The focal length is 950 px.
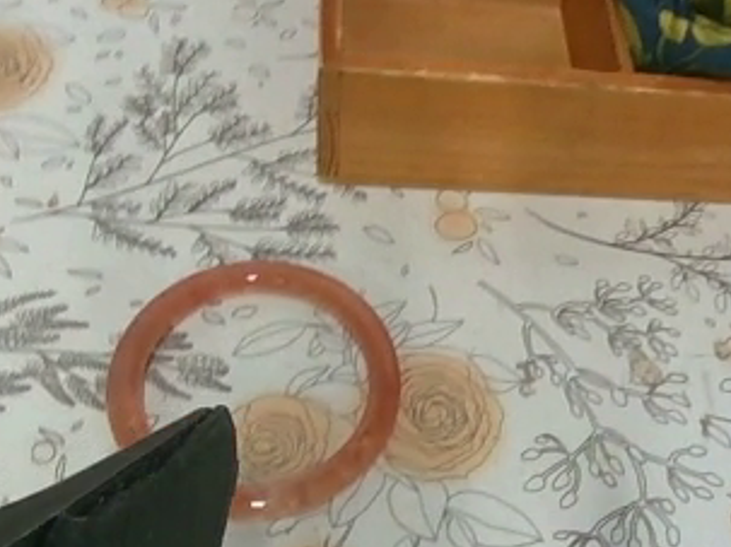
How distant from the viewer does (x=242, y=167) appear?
11.92 inches

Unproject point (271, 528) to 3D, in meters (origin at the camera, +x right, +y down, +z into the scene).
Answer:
(-0.023, 0.063, 0.238)

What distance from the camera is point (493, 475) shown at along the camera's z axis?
9.73 inches

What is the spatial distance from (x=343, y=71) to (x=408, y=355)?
80 mm

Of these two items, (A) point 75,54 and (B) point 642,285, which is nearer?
(B) point 642,285

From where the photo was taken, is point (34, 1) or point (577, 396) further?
point (34, 1)

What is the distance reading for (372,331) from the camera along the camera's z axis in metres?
0.268

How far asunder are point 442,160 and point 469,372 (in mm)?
67

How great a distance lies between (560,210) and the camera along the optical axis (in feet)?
0.984

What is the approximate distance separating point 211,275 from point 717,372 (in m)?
0.149

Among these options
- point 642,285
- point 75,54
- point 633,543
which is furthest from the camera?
point 75,54

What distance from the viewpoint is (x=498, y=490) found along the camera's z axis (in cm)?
24.5

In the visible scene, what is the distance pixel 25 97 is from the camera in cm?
31.5

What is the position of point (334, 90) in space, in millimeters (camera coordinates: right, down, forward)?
(-8, -51, 268)

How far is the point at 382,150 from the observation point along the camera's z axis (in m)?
0.287

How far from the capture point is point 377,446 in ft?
0.816

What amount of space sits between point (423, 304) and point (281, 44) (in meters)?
0.114

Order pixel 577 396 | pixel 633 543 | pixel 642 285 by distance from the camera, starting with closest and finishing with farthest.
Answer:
pixel 633 543 < pixel 577 396 < pixel 642 285

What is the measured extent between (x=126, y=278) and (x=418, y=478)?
100 millimetres

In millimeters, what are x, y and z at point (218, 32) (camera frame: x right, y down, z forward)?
(-49, -82, 336)

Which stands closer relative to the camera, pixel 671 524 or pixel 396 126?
pixel 671 524

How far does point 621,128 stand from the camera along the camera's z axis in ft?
0.909

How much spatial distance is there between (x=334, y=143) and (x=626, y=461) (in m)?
0.125
